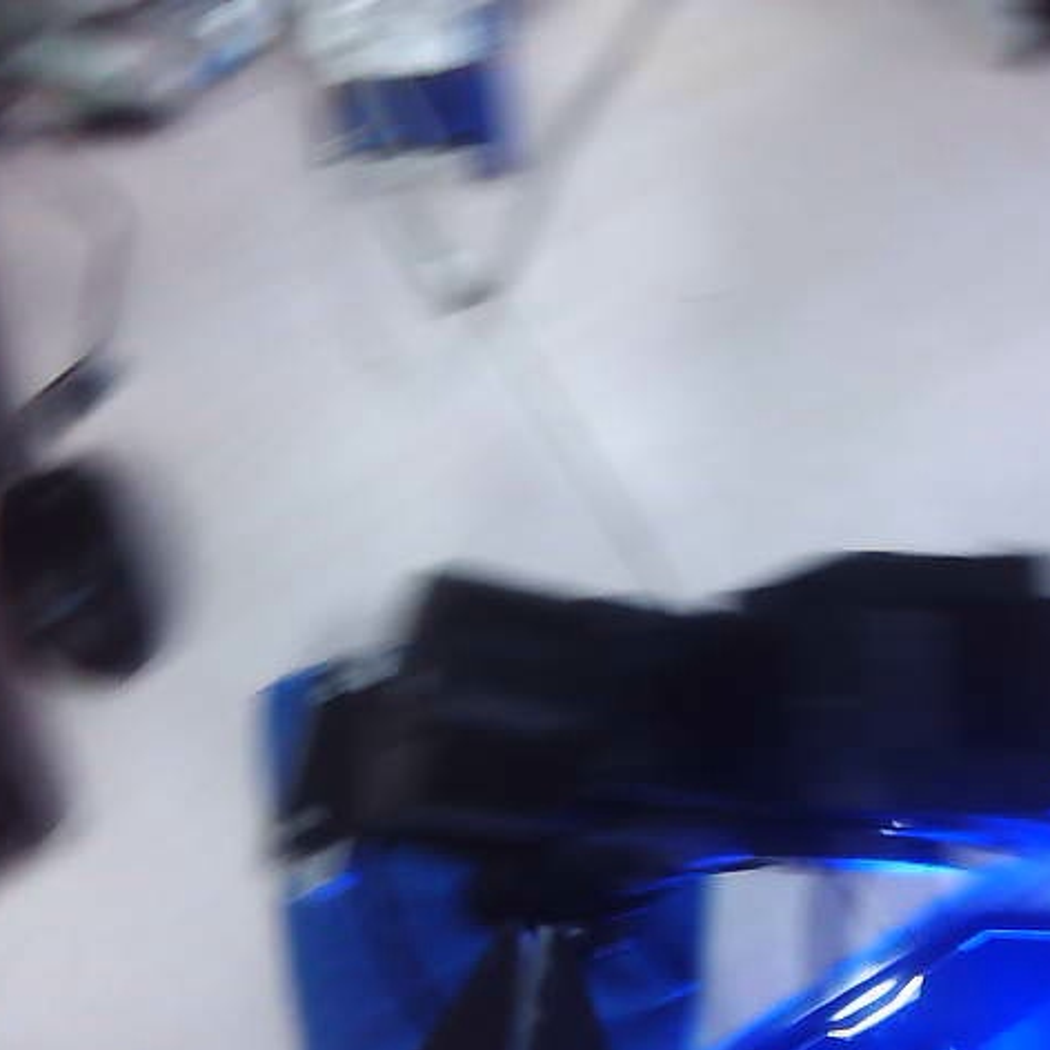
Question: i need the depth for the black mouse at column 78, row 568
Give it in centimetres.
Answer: 43.7 centimetres

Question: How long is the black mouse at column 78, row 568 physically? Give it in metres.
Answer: 0.101 metres

